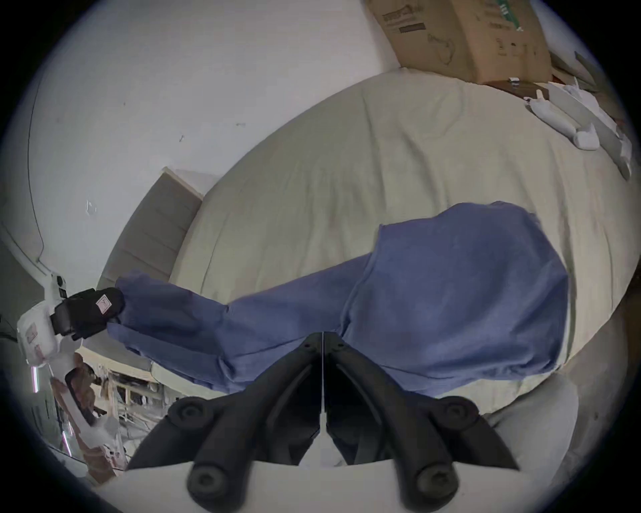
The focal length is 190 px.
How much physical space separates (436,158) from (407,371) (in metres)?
0.29

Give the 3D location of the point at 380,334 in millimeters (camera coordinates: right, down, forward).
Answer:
(58, 75, 168)

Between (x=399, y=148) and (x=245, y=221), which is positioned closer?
(x=399, y=148)

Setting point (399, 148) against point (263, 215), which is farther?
point (263, 215)

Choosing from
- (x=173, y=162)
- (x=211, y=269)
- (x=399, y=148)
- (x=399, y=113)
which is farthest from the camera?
(x=173, y=162)

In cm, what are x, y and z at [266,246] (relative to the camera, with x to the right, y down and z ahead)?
(-10.2, -1.9, 35.1)

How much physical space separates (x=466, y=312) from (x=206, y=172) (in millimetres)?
1405

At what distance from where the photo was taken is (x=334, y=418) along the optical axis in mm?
70

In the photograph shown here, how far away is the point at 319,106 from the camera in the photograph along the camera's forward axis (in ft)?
2.38

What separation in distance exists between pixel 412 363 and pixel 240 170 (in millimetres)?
965

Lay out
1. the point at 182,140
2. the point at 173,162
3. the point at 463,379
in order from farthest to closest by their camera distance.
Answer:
the point at 173,162
the point at 182,140
the point at 463,379

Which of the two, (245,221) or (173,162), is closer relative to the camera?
(245,221)

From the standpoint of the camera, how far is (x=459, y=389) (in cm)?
11.0

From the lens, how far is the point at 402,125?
0.31 metres

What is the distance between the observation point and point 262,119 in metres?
0.83

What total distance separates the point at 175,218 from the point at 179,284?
22.09 inches

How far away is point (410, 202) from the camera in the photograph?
0.729ft

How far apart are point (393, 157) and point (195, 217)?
1.14m

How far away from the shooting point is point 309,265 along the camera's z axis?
0.27 m

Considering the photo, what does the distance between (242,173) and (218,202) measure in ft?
0.57

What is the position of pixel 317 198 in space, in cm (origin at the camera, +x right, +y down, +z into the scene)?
(-0.5, -10.5, 33.3)

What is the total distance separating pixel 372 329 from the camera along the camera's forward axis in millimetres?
174

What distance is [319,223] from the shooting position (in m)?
0.30
